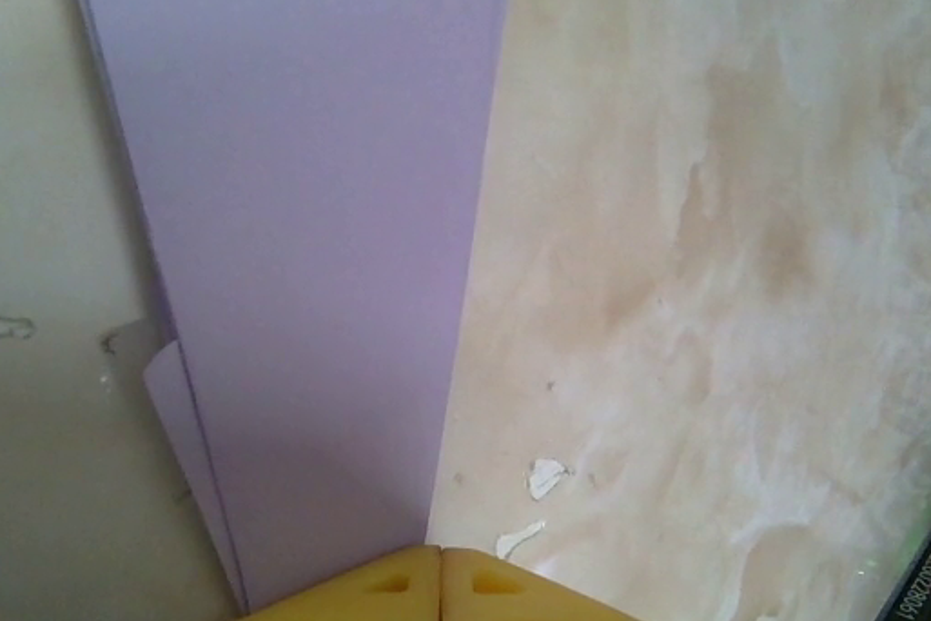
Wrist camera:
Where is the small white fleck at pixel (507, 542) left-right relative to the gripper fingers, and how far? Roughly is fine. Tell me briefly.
It's 1 cm right.

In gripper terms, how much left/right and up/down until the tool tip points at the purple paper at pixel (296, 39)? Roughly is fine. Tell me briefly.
Translate 1 cm left and 7 cm up.

